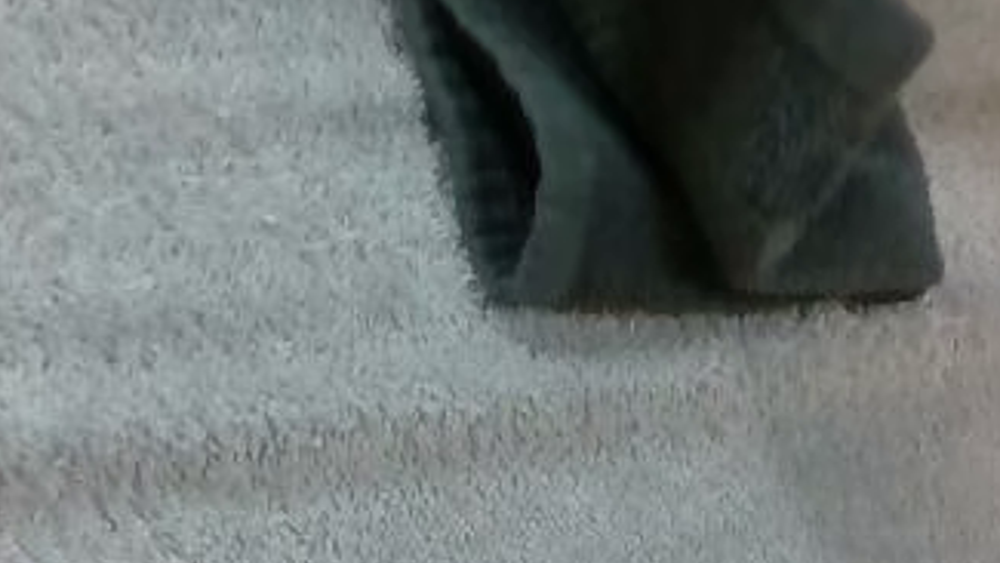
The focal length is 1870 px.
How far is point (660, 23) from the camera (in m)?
0.388
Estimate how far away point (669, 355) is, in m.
0.413
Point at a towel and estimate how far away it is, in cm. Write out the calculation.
Location: (669, 124)
Edge pixels: (404, 32), (908, 10)
Span in the image = sqrt((908 - 404)^2 + (32 - 10)^2) = 504 px
True span: about 10.4 cm
Distance from the camera = focal length * true span / span in the image = 1870 * 10.4 / 504 = 38.6 cm
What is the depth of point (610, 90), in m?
0.404
